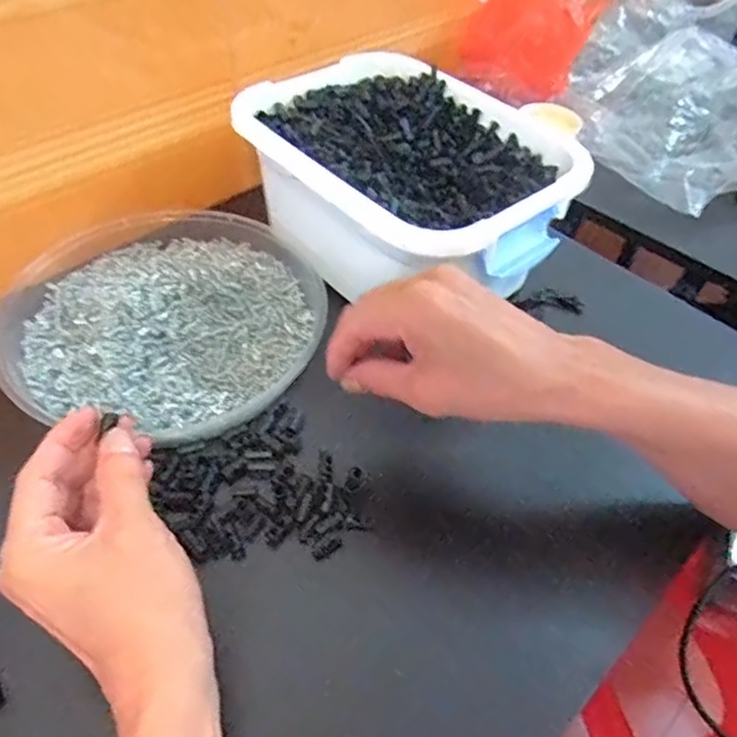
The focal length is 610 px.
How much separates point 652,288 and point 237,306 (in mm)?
364

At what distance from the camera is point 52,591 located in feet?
0.850

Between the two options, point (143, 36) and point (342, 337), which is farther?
point (143, 36)

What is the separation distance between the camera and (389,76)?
53.9cm

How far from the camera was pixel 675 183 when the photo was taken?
2.064 ft

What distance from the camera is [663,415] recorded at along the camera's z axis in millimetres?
312

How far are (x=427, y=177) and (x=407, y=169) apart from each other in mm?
19

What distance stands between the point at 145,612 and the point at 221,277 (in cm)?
27.3

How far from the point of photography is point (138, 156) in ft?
1.757

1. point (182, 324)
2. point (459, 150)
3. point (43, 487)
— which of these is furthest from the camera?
point (459, 150)

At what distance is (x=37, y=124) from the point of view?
472 millimetres

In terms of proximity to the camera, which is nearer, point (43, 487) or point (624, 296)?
point (43, 487)

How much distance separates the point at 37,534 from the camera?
0.270 m

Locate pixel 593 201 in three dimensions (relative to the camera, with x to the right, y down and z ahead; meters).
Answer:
(0.258, -0.192, 0.699)

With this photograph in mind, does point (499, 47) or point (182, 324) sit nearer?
point (182, 324)

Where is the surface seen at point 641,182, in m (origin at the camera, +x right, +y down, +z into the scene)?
(0.286, -0.196, 0.640)

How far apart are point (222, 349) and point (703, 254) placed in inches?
23.81

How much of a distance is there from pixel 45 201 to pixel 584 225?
50.5cm

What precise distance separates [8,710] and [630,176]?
683mm

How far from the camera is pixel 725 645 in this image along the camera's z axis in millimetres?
629

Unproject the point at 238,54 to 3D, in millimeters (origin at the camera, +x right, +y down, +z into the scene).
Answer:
(-114, -276, 535)

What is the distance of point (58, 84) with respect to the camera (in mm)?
462

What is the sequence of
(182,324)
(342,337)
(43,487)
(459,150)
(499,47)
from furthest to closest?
(499,47) → (459,150) → (182,324) → (342,337) → (43,487)
